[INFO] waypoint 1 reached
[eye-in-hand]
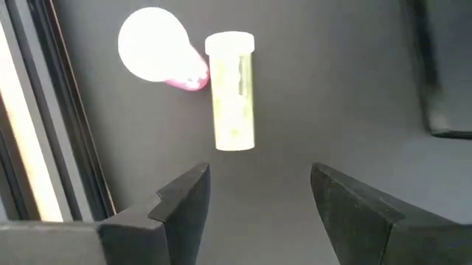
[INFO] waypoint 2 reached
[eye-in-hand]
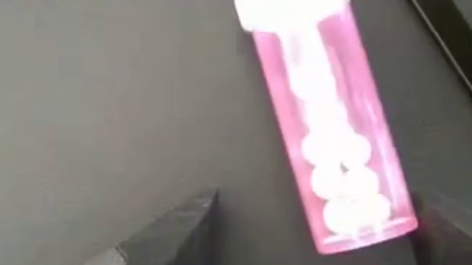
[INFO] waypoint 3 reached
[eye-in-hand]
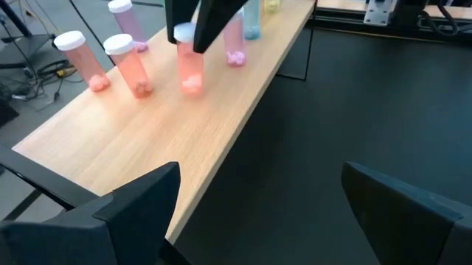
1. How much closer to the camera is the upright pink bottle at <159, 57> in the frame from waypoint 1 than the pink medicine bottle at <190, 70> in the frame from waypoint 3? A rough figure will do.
130 mm
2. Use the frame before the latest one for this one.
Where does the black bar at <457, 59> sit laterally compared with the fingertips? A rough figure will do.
39 mm to the right
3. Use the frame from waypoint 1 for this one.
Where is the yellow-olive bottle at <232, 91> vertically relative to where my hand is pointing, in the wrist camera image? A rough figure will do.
32 mm up
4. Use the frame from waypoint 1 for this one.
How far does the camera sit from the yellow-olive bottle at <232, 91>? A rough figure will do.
135 mm
